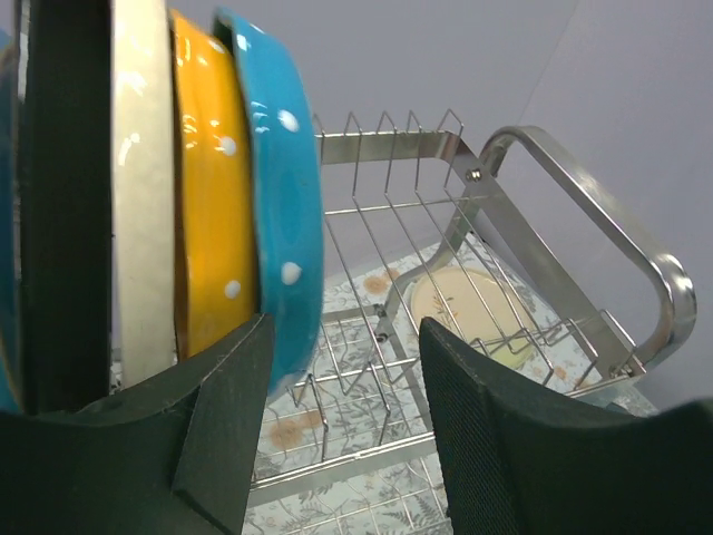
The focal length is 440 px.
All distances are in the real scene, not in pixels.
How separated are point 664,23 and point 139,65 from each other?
664 mm

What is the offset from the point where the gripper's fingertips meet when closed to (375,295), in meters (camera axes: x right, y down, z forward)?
(0.048, 0.022, 0.579)

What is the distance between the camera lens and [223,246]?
14.0 cm

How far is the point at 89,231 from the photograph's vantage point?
0.121 m

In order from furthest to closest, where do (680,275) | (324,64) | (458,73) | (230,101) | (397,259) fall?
1. (397,259)
2. (458,73)
3. (324,64)
4. (680,275)
5. (230,101)

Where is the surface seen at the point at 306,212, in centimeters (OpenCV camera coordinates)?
(-1.4, -2.0, 14.9)

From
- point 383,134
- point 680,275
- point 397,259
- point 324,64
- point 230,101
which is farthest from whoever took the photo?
point 397,259

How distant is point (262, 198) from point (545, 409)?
0.104m

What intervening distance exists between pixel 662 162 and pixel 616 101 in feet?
0.346

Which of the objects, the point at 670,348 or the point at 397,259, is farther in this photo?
the point at 397,259

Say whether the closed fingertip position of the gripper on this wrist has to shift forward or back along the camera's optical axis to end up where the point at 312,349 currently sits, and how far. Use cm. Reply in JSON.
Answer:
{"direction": "forward", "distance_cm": 2.3}

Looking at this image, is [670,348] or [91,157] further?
[670,348]

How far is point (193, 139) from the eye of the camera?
132mm

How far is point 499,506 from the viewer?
0.069 metres

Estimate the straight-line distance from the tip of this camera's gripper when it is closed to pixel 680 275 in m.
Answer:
0.201

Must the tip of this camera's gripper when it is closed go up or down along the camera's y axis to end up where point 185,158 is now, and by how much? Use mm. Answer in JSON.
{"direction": "up", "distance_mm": 52}

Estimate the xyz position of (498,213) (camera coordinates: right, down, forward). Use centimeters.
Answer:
(12.2, -4.7, 35.2)

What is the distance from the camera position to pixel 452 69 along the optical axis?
577 mm

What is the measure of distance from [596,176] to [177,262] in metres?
0.701

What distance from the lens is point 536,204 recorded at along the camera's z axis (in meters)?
0.771

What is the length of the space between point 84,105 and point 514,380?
0.426 ft

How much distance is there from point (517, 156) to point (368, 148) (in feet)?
1.642

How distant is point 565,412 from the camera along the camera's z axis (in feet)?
0.223

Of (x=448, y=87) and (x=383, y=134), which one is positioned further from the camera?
(x=448, y=87)

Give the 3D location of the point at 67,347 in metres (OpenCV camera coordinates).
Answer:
(-0.077, 0.021, 0.119)

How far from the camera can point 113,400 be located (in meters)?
0.077

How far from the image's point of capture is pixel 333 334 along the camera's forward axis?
0.668 metres
